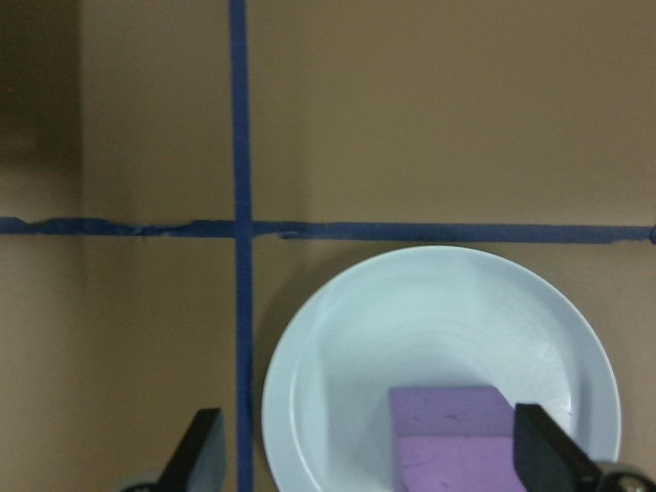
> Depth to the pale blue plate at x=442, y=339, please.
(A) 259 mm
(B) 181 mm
A
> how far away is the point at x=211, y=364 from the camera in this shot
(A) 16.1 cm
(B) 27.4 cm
B
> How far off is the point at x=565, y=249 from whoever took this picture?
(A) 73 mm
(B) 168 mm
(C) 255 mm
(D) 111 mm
C
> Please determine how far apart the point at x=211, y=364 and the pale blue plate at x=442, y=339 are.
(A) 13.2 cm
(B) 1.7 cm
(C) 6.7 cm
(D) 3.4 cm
A
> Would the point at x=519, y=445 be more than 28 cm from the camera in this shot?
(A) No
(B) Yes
A
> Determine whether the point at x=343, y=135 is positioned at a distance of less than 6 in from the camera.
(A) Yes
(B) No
B
